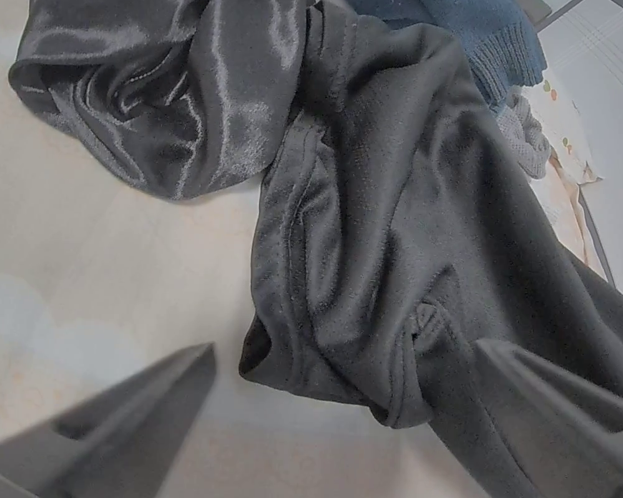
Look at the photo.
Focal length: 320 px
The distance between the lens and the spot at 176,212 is 0.105 m.
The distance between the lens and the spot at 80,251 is 0.083 m.
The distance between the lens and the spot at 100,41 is 0.078 m.
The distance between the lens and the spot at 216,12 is 0.088 m.
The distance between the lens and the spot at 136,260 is 0.093 m.
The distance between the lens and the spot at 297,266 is 0.115 m.
